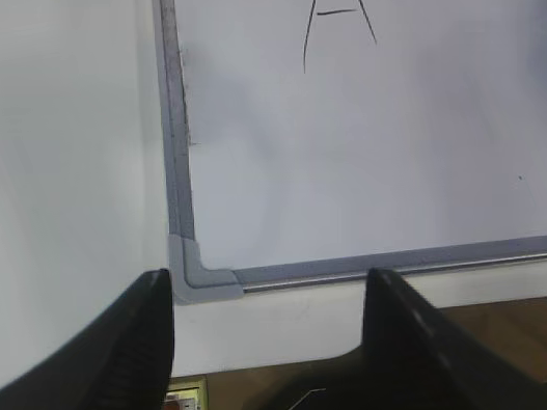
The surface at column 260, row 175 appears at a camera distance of 368 millimeters.
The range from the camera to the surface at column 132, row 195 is 360 millimeters.
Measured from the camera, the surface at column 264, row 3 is 405 millimeters away.
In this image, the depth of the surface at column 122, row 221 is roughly 355 millimeters.
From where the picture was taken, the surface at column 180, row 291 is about 338 millimeters away.
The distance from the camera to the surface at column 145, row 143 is 371 millimeters.
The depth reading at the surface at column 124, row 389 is 83 millimeters.
